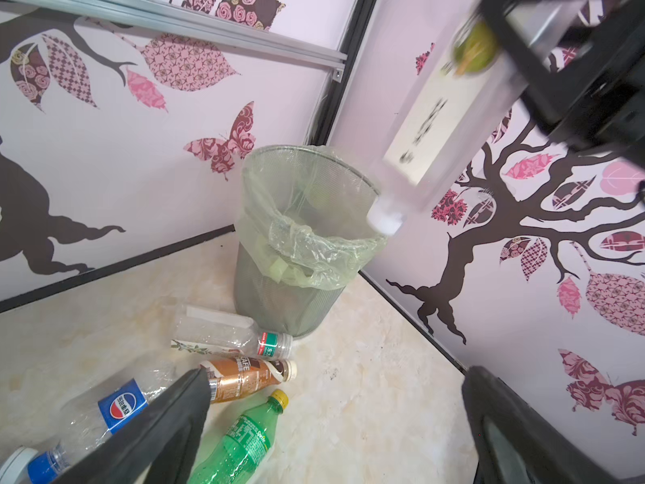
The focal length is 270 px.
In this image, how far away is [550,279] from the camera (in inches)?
21.03

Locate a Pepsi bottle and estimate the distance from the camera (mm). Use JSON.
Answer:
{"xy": [122, 408], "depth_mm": 364}

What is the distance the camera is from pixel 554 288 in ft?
1.757

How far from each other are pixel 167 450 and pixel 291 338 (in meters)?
0.451

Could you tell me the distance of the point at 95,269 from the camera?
0.549m

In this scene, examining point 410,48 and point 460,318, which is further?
point 460,318

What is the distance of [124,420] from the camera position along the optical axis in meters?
0.361

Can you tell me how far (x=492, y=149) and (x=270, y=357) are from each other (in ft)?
1.891

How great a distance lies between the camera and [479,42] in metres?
0.154

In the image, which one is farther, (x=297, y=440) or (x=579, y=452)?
(x=297, y=440)

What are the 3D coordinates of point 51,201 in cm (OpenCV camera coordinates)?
(-43.0, -6.0, 44.7)

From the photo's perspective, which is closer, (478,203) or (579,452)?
(579,452)

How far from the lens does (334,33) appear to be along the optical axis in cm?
61.3

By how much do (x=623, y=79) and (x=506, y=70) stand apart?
53mm

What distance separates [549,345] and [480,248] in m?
0.239

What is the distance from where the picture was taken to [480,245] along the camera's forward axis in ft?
1.978

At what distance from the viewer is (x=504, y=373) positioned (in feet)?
2.170

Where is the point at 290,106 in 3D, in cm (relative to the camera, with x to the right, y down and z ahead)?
(-8.0, -32.4, 67.9)
